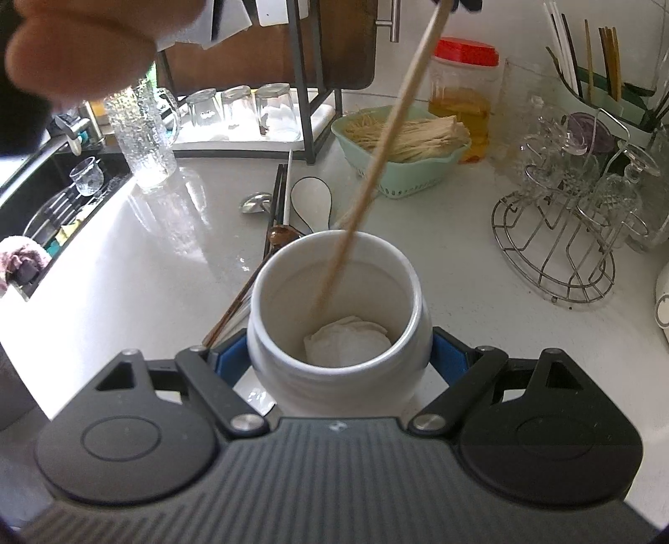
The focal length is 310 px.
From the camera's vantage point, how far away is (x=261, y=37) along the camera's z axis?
36.9cm

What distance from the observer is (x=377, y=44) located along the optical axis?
39.6 cm

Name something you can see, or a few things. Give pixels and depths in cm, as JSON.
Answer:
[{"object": "white spoon", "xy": [312, 199], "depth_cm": 34.1}, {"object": "white desk", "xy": [460, 268], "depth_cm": 28.5}, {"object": "white ceramic jar", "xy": [335, 318], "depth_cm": 15.6}, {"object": "crumpled white paper", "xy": [347, 345], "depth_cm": 14.5}]

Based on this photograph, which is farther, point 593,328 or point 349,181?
point 349,181

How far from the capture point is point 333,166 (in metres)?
0.407

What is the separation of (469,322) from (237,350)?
8.11 inches

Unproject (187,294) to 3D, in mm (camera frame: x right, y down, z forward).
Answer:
(-151, 36, 280)

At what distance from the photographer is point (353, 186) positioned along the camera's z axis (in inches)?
14.78

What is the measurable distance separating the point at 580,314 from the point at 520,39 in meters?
0.389

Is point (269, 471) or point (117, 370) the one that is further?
point (117, 370)

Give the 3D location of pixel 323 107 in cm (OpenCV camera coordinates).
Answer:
(-2.8, -26.2, 49.7)

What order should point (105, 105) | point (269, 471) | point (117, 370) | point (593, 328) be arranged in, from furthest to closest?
1. point (105, 105)
2. point (593, 328)
3. point (117, 370)
4. point (269, 471)

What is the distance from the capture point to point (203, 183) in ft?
1.329

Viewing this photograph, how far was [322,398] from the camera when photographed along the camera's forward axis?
0.095m

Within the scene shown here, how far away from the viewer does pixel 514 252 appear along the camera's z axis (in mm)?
294

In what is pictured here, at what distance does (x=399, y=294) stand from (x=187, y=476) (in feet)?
0.354

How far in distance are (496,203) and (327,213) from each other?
211 millimetres

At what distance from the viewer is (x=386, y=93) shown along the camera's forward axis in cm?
47.3
